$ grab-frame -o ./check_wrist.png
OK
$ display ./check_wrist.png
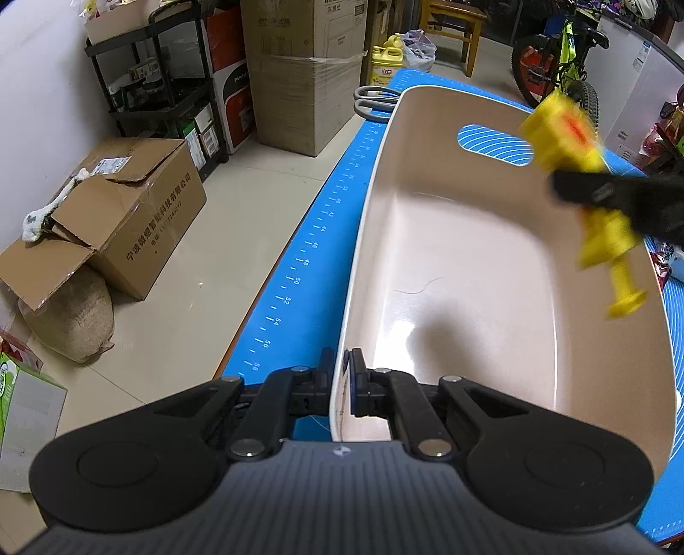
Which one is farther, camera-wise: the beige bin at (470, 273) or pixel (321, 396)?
the beige bin at (470, 273)
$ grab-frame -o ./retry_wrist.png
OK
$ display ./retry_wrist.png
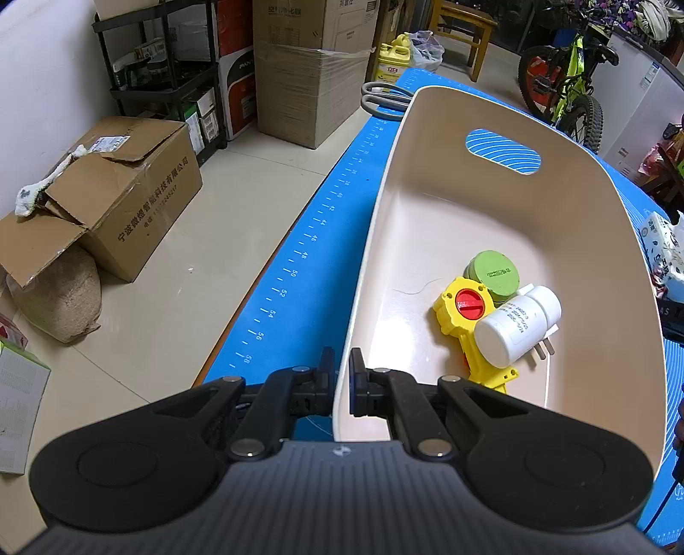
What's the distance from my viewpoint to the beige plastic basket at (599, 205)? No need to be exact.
roughly 21 centimetres
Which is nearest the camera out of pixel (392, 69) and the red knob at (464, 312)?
the red knob at (464, 312)
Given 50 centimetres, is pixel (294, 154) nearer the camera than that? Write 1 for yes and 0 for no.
0
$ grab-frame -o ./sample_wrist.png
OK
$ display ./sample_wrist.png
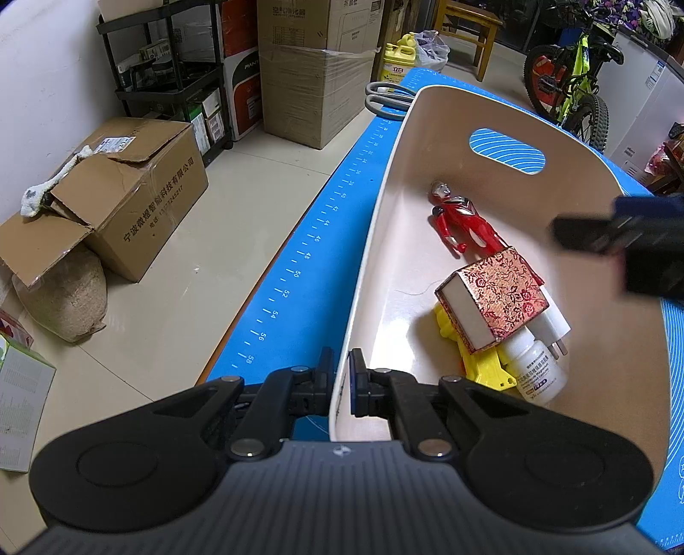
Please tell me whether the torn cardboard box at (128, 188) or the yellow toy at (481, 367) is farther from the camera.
the torn cardboard box
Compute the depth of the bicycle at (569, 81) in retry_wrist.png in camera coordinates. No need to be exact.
roughly 78 centimetres
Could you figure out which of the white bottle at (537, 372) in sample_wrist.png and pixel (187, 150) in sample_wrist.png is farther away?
pixel (187, 150) in sample_wrist.png
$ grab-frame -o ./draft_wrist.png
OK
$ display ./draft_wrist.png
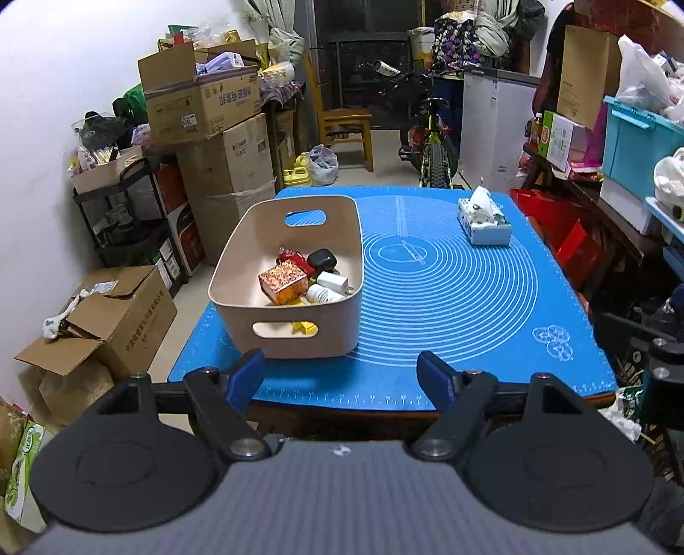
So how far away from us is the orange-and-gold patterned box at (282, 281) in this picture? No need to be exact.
roughly 47 centimetres
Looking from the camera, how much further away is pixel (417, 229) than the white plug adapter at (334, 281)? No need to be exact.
roughly 19 centimetres
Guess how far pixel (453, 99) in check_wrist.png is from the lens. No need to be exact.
roughly 23 centimetres
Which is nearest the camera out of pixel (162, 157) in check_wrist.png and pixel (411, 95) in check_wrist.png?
pixel (411, 95) in check_wrist.png
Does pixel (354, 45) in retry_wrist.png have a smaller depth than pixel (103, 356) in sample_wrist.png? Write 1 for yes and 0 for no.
0
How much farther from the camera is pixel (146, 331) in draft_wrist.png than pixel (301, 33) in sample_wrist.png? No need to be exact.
28 centimetres
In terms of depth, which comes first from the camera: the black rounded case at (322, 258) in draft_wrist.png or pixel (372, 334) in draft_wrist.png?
pixel (372, 334) in draft_wrist.png
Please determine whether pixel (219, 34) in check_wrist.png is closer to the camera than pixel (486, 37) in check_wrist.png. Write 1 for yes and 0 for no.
1
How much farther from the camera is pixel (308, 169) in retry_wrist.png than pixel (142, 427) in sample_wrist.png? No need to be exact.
91 centimetres
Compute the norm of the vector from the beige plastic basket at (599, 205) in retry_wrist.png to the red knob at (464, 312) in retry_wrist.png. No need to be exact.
roughly 17 centimetres
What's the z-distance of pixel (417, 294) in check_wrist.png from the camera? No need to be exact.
roughly 25 centimetres
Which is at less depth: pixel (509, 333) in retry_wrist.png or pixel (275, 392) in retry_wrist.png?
pixel (275, 392) in retry_wrist.png
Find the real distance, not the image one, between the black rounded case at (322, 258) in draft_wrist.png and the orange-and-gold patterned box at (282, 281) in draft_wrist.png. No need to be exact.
roughly 10 centimetres
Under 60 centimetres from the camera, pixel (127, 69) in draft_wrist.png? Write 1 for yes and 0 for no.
0
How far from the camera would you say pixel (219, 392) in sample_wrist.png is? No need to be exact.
roughly 7 centimetres
